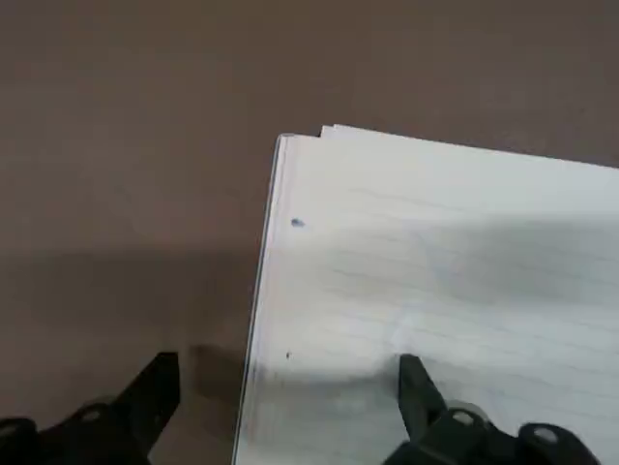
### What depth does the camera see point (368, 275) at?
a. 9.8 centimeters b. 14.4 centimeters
b

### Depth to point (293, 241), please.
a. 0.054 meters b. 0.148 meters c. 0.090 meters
b

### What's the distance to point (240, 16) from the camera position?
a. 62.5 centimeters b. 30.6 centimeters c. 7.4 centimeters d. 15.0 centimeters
d

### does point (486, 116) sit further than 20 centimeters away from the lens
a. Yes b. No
b

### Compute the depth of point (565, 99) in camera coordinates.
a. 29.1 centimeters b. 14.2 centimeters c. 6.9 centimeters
b

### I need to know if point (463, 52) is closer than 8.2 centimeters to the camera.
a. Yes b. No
b

